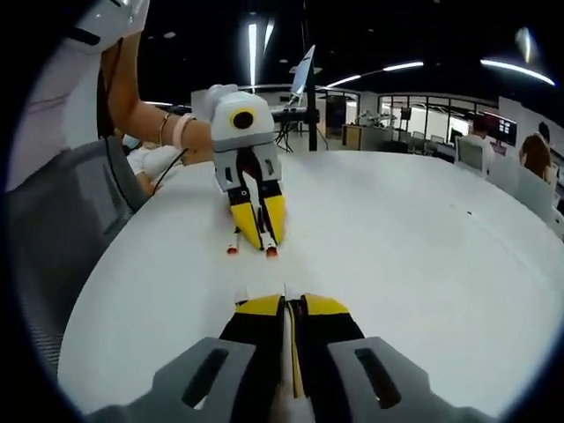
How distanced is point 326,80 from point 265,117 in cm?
657.3

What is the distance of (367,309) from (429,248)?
0.116 metres

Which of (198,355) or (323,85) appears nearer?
(198,355)

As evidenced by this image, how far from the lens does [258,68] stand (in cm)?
409.8

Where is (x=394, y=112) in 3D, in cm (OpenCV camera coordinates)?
(358.1, -344.1, 482.7)

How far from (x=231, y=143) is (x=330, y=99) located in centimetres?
630.0

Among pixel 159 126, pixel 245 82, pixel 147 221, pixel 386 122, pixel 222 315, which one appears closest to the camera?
pixel 222 315

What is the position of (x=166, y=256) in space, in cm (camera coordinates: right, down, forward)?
(-12.7, 4.4, 16.4)

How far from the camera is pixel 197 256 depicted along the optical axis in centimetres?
16.7

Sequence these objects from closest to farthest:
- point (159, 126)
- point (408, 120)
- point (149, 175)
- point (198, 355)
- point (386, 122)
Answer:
point (198, 355) < point (159, 126) < point (149, 175) < point (408, 120) < point (386, 122)

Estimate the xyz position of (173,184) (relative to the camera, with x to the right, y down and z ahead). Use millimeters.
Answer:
(-270, -71, 377)

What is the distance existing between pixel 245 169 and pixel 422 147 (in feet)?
17.782

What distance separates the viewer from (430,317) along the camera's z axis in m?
0.092

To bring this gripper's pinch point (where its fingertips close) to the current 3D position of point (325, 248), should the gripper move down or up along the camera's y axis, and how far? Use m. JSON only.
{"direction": "up", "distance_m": 0.023}

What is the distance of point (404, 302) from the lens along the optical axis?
0.110m

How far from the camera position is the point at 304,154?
1.869 ft

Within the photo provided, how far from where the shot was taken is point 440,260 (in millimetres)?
142

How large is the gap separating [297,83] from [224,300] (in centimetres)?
76.2

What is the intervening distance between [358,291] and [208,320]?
11.2 cm

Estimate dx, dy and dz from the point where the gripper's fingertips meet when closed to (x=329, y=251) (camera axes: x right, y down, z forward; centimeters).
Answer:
(2.8, -2.1, 4.3)

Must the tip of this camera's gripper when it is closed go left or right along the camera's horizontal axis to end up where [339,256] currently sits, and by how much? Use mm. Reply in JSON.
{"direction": "right", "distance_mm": 36}

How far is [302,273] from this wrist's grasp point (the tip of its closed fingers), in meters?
0.022

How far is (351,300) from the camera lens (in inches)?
4.74

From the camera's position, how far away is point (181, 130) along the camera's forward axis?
0.824 ft

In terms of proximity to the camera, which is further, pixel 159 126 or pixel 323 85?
pixel 323 85

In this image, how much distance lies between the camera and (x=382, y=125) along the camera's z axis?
452.4 centimetres

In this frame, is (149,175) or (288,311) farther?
(149,175)
